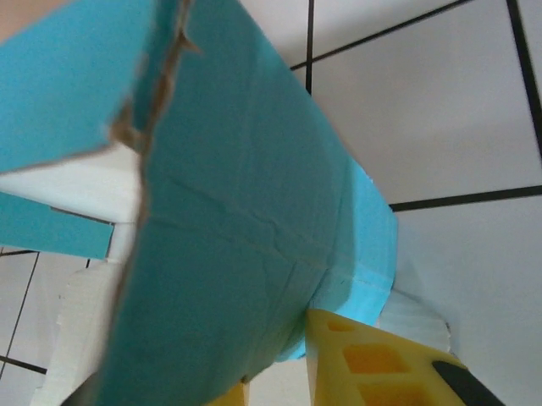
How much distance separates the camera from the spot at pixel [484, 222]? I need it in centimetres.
12.5
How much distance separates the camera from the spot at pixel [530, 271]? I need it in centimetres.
11.3
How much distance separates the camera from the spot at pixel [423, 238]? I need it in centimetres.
13.5
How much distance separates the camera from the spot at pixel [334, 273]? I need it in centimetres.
9.5
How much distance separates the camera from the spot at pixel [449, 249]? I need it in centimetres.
12.9
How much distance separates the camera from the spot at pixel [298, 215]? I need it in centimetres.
7.5
